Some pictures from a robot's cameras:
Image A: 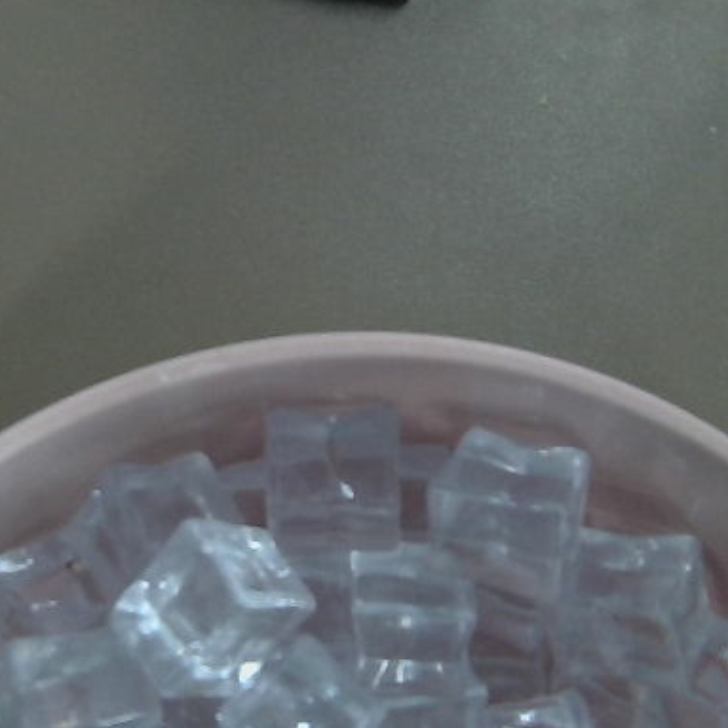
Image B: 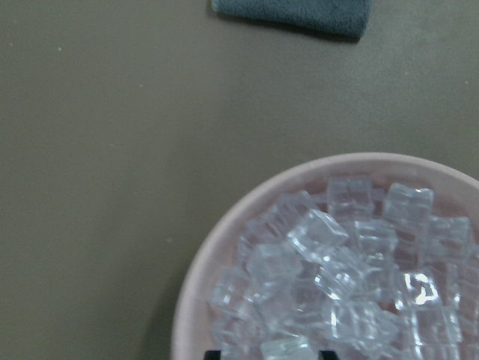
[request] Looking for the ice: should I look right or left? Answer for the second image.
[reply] right
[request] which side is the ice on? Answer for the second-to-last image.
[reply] left
